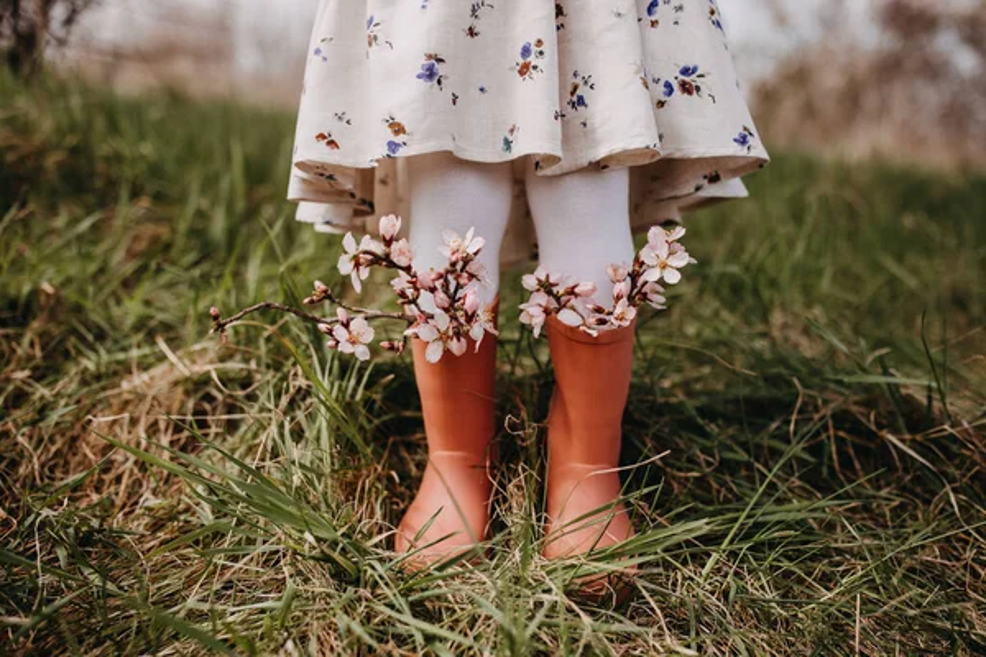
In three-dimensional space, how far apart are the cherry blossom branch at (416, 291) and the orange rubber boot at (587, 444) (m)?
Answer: 0.233
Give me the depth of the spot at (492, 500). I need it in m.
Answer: 0.809
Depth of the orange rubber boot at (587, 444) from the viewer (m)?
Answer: 0.790
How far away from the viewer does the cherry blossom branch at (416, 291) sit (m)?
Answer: 0.681
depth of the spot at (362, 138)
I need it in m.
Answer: 0.741
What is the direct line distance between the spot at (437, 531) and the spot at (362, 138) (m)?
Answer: 0.362
